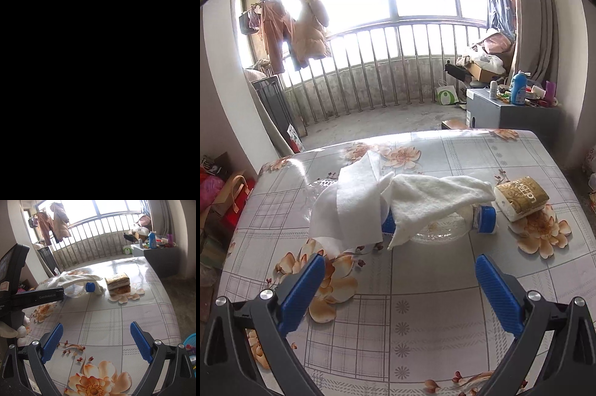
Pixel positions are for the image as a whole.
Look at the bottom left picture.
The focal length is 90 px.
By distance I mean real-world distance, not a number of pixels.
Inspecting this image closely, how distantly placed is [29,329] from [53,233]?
218.7cm

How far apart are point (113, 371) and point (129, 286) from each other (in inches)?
9.75

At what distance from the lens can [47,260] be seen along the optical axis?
58.01 inches

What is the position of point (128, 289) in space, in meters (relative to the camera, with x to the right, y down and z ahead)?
(0.096, -0.028, 0.280)

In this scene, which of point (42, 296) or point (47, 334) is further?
point (42, 296)

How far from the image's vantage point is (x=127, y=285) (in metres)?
0.294

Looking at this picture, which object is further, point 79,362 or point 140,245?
point 140,245

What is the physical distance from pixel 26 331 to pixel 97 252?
2362 millimetres

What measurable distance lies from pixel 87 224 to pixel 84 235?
30.9 centimetres

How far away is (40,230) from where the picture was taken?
1239 millimetres

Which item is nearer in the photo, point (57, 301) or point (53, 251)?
point (57, 301)

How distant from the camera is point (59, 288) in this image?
5.39 inches

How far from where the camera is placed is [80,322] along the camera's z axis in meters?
0.236

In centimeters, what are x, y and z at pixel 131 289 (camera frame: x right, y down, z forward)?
(10.2, -2.6, 27.5)

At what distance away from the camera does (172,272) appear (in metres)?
0.914

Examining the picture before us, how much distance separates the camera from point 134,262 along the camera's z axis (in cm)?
40.2

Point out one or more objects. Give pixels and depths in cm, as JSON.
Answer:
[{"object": "bottle", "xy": [79, 289], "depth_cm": 35.7}]

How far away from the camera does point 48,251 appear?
151.7cm
